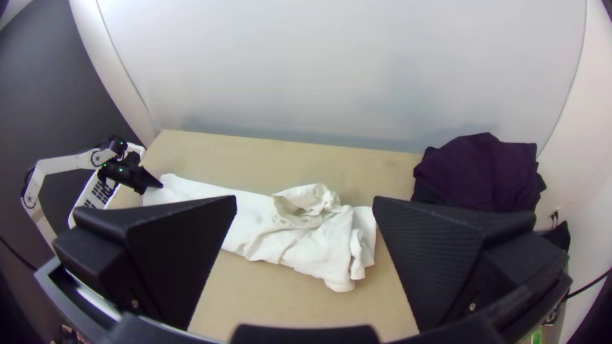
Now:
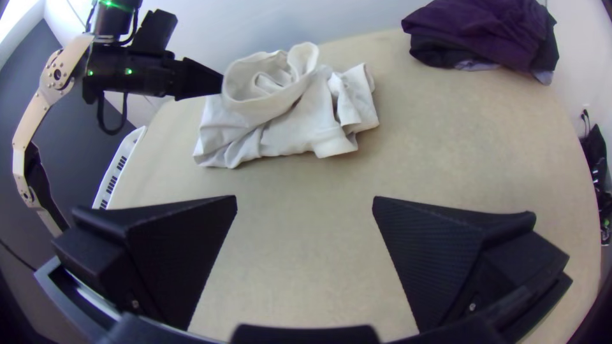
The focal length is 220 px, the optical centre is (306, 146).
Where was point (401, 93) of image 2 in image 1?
hidden
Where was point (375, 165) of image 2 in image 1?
[357, 293]
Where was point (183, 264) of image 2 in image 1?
on the gripper
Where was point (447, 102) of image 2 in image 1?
hidden
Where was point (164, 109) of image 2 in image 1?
[165, 140]
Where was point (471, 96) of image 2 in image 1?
hidden
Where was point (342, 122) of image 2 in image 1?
[344, 272]
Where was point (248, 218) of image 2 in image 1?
[258, 306]
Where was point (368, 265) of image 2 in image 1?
out of view
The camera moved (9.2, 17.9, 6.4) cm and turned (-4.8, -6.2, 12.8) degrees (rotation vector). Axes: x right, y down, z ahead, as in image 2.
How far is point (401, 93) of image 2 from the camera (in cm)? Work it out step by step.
In image 1: hidden, so can't triangulate
Depth by eye ≈ 30.3 cm
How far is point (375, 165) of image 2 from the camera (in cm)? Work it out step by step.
In image 1: (357, 293)
Lens distortion: too large to triangulate
Depth by eye ≈ 25.5 cm
